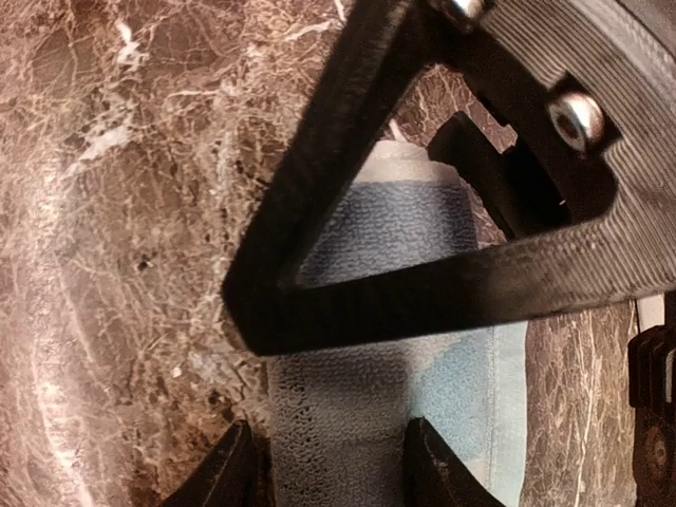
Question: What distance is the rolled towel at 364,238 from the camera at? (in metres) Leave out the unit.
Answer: 0.098

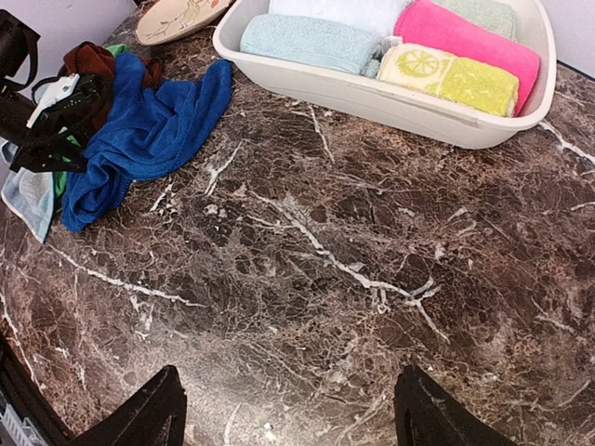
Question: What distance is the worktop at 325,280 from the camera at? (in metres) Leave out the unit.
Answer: 0.272

